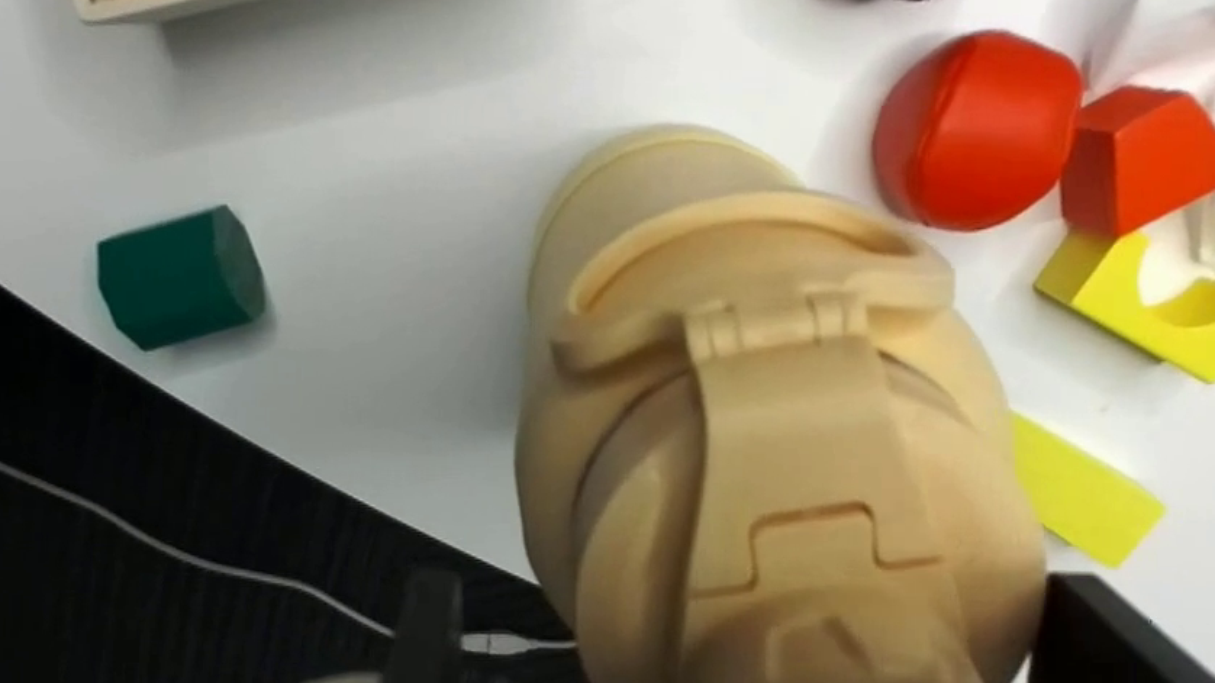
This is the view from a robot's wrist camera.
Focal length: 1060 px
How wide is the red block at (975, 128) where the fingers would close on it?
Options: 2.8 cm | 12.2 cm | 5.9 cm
5.9 cm
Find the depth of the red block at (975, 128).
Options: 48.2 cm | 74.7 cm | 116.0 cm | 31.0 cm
31.0 cm
